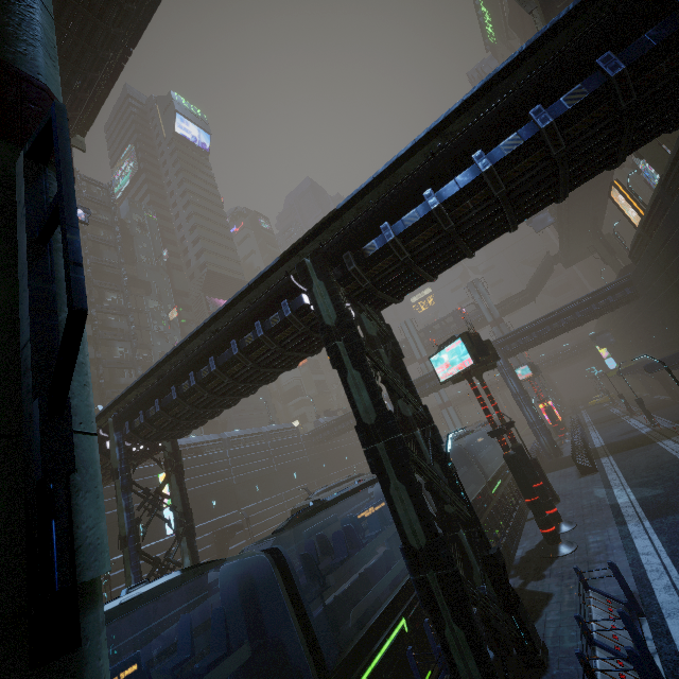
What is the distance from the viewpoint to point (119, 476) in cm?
1576

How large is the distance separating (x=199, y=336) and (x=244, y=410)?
148 ft

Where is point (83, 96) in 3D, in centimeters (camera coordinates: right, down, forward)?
(-1378, -1310, 1827)

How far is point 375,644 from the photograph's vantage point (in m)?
8.47

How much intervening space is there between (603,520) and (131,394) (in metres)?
21.5

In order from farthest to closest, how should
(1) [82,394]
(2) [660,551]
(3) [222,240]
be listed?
(3) [222,240], (2) [660,551], (1) [82,394]

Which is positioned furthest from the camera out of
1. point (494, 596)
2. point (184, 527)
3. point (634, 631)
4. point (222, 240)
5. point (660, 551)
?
point (222, 240)

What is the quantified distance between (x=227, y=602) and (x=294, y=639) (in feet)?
7.13

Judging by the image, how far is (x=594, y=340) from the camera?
5031 cm

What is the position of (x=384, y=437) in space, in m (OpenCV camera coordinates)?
(1.14, 2.48, 8.59)

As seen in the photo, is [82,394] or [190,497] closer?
[82,394]

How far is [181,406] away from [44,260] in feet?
42.7

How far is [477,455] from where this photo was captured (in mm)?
22781

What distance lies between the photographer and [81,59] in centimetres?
1680

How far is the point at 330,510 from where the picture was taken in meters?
19.7

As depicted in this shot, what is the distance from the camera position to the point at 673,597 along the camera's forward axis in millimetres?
8695

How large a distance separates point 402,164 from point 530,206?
11.9 feet

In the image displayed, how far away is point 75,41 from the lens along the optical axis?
16.2 metres

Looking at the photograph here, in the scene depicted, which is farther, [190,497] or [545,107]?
[190,497]

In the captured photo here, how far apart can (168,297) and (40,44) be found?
58247mm

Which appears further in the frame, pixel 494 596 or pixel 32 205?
pixel 494 596

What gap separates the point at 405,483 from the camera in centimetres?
816

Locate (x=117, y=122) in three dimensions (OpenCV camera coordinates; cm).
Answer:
(-5205, -5081, 7950)
